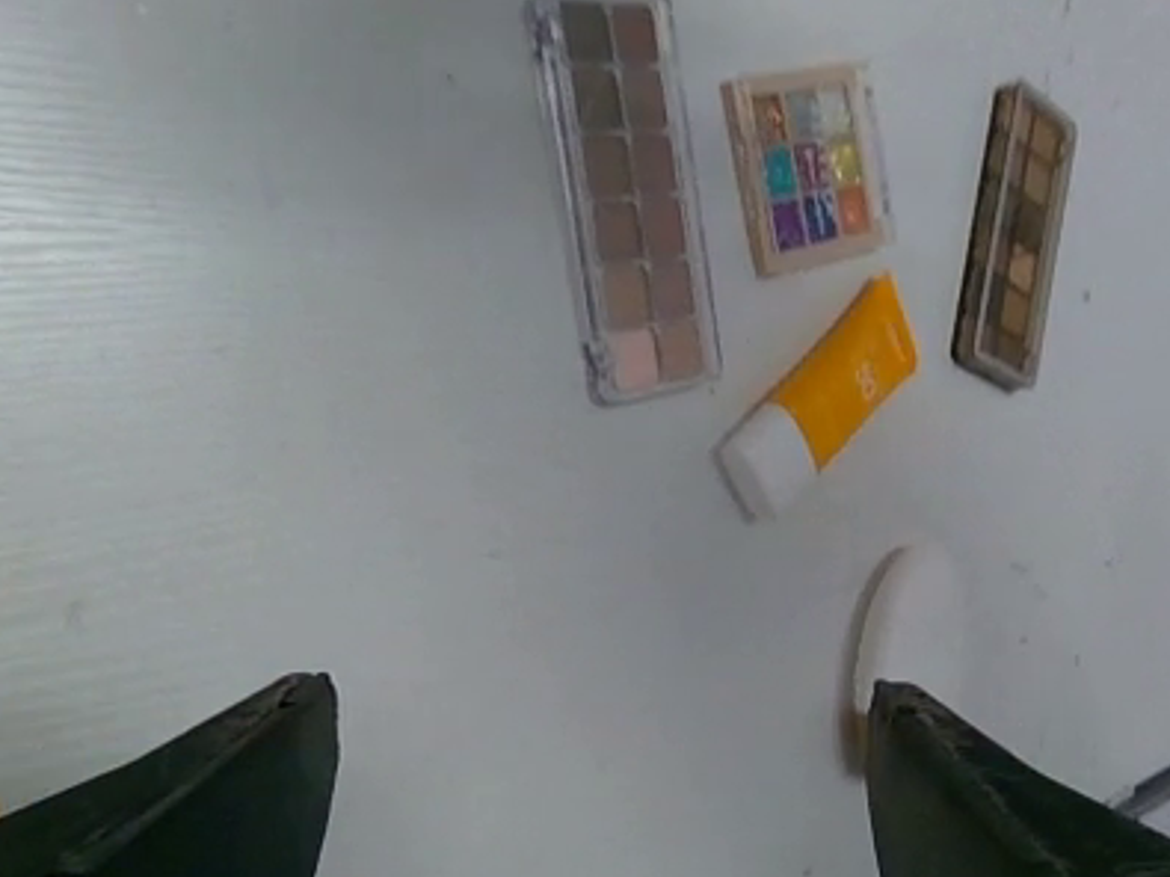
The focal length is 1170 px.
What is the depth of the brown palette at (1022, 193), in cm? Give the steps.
Actual size ≈ 13.8 cm
Endpoints: (991, 381), (1039, 91)
Size in pixels = √((1039 − 991)² + (381 − 91)²) = 294 px
Depth = focal length × actual size / size in pixels = 1170 × 13.8 / 294 = 54.9 cm
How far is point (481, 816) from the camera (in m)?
0.371
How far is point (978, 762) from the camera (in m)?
0.111
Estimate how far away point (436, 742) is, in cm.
35.9
